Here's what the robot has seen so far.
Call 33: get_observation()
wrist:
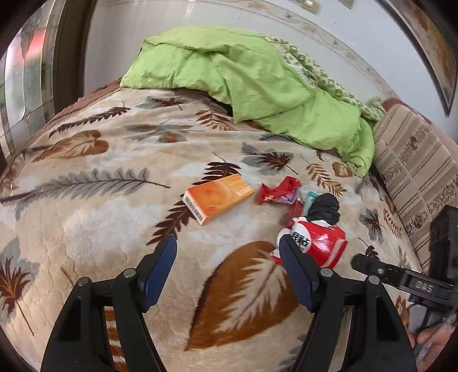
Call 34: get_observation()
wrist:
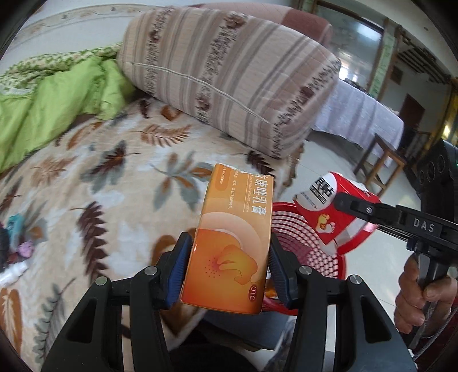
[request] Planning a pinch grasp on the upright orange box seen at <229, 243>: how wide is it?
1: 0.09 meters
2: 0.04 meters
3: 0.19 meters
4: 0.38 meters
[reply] 2
